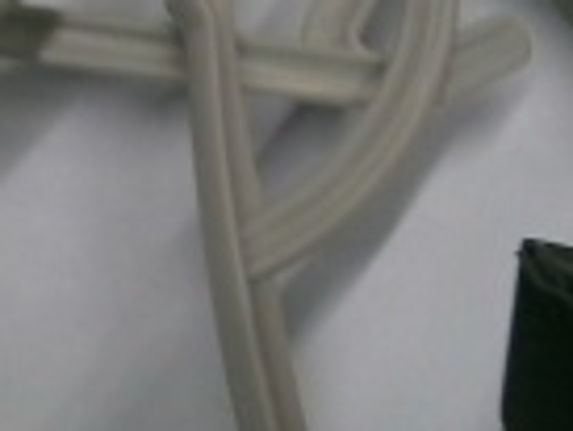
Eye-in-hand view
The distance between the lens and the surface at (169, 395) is 15.2 centimeters.
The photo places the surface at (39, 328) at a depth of 15.3 centimeters.
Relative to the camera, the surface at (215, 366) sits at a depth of 15.5 centimeters.
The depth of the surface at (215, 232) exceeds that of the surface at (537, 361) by 5.6 centimeters.
